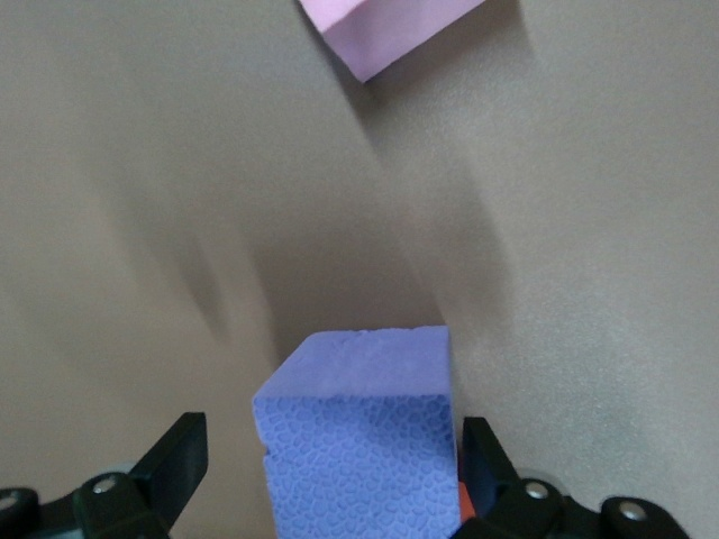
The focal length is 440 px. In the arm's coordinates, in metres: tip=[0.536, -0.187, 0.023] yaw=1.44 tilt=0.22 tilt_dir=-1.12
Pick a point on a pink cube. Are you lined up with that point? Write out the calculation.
Pink cube: at (371, 34)
Where the gripper would land: (335, 438)
Offset right in the picture ~ 0.017 m
Offset up in the picture ~ 0.135 m
Picture right, in the arm's axes = (cos(yaw), sin(yaw)) = (cos(1.44), sin(1.44)) = (0.130, 0.991)
Picture up, in the arm's axes = (-sin(yaw), cos(yaw)) = (-0.991, 0.130)
Move = offset right * picture right + offset up * picture up = 0.017 * (0.130, 0.991) + 0.135 * (-0.991, 0.130) = (-0.132, 0.034) m
Goal = tip + move = (0.536, -0.187) + (-0.132, 0.034) = (0.404, -0.153) m
Length of the move = sqrt((-0.132)**2 + 0.034**2) = 0.136 m
Lined up (within 0.02 m)? 0.136 >= 0.02, so no
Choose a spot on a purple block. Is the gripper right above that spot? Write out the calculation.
Purple block: at (353, 416)
Where the gripper would land: (335, 438)
Offset right in the picture ~ 0.013 m
Offset up in the picture ~ 0.028 m
Picture right, in the arm's axes = (cos(yaw), sin(yaw)) = (cos(1.44), sin(1.44)) = (0.130, 0.991)
Picture up, in the arm's axes = (-sin(yaw), cos(yaw)) = (-0.991, 0.130)
Move = offset right * picture right + offset up * picture up = 0.013 * (0.130, 0.991) + 0.028 * (-0.991, 0.130) = (-0.026, 0.017) m
Goal = tip + move = (0.536, -0.187) + (-0.026, 0.017) = (0.510, -0.170) m
Length of the move = sqrt((-0.026)**2 + 0.017**2) = 0.031 m
Lined up (within 0.02 m)? 0.031 >= 0.02, so no
